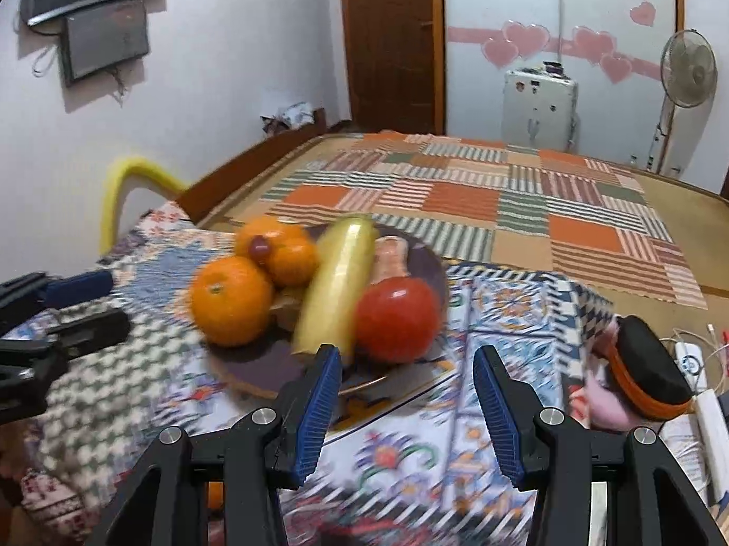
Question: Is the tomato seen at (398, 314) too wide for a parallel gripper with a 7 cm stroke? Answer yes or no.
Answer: no

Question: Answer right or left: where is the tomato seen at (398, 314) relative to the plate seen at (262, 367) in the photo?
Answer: right

